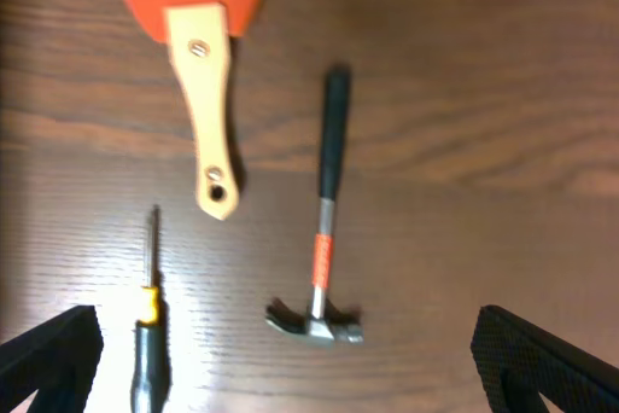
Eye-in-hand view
- left or right from the jaws to the hammer near (x=322, y=256): right
- the hammer near (x=322, y=256) forward separation from fingertips along the gripper's pointing direction (mm): 149
